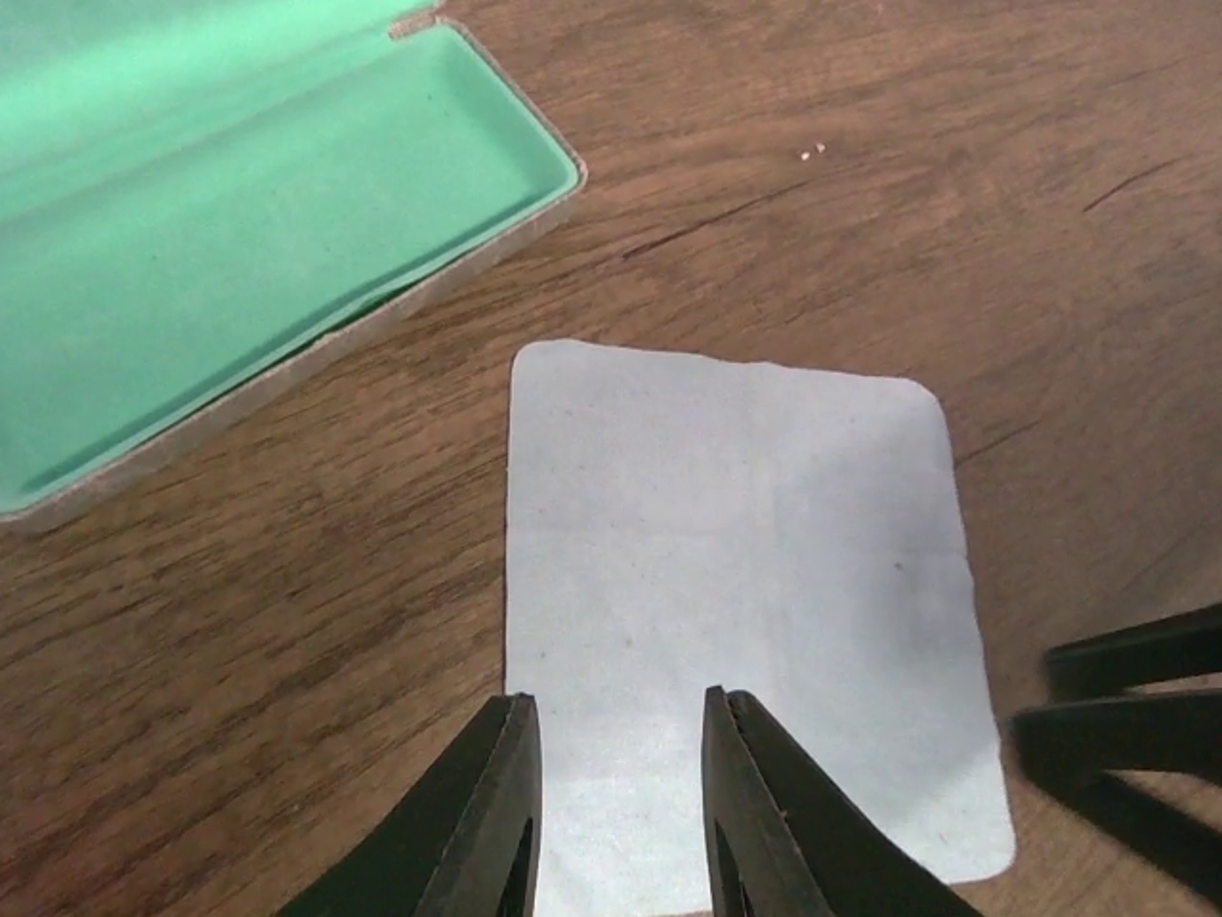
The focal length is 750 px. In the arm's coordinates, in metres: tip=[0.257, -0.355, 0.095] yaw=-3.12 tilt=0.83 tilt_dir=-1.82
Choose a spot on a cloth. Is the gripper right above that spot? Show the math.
Cloth: at (745, 554)
Going straight down, the gripper lands at: (518, 739)
Offset right in the picture ≈ 0.059 m
Offset up in the picture ≈ 0.047 m
Picture right, in the arm's axes = (cos(yaw), sin(yaw)) = (cos(-3.12), sin(-3.12)) = (-1.000, -0.022)
Picture up, in the arm's axes = (-sin(yaw), cos(yaw)) = (0.022, -1.000)
Move = offset right × picture right + offset up × picture up = 0.059 × (-1.000, -0.022) + 0.047 × (0.022, -1.000) = (-0.058, -0.048) m
Target = tip + move = (0.257, -0.355) + (-0.058, -0.048) = (0.199, -0.403) m
Distance to move = √((-0.058)² + (-0.048)²) = 0.075 m
Lined up (within 0.02 m)? 0.075 ≥ 0.02, so no
